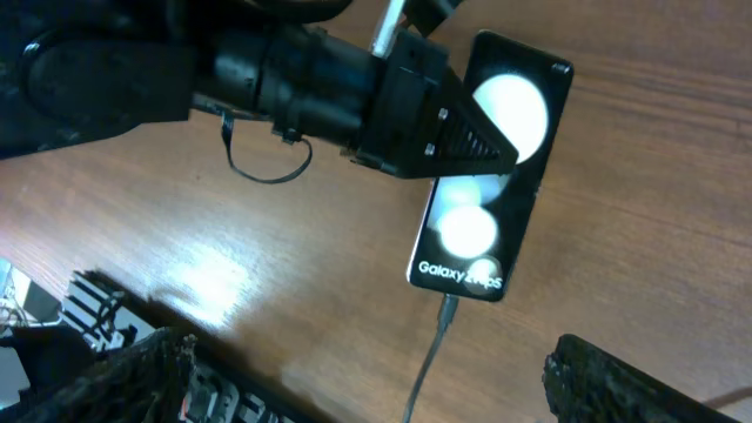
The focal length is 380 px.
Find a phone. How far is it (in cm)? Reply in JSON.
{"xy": [518, 78], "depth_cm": 25.0}
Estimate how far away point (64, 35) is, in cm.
12.6
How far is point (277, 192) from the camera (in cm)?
38.9
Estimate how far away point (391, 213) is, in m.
0.337
